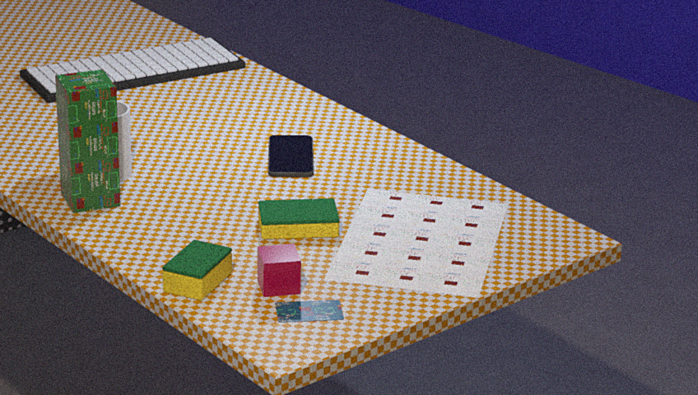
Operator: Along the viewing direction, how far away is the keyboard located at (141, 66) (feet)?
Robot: Its depth is about 10.6 feet.
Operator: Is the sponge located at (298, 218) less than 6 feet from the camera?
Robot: No.
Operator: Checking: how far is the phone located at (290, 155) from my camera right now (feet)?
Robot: Roughly 9.6 feet.
